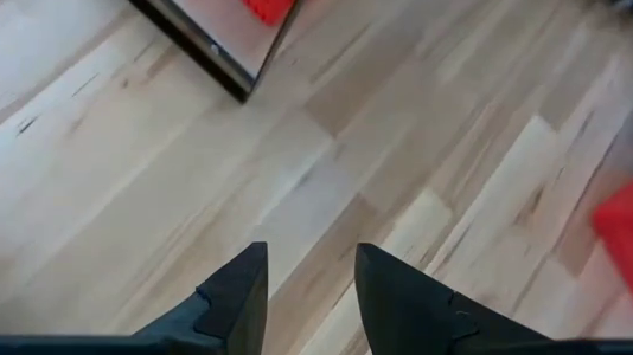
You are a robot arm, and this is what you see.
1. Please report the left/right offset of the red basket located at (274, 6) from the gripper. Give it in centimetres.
left: 1.7 centimetres
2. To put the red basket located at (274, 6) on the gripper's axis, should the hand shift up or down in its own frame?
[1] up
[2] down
[1] up
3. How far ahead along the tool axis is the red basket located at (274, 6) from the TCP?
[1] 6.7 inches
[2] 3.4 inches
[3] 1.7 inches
[1] 6.7 inches
